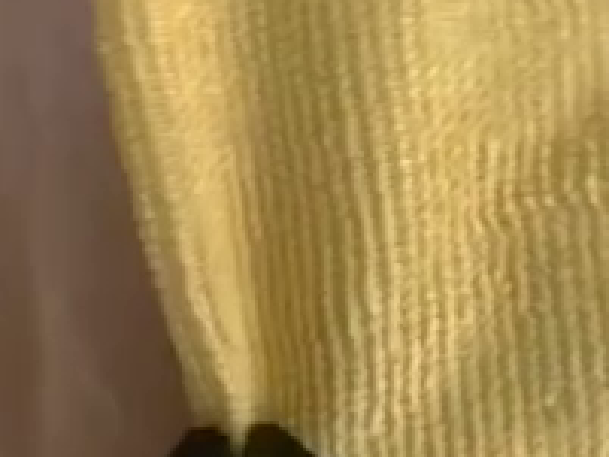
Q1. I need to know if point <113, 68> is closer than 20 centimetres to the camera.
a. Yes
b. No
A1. a

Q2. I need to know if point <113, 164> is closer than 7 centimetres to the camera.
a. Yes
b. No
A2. b

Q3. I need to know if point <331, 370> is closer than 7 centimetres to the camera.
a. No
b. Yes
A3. a

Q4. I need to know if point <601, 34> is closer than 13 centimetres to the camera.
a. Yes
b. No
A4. a

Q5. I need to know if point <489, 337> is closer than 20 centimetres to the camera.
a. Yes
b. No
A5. a

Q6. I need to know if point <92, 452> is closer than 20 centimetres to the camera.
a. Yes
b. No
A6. a

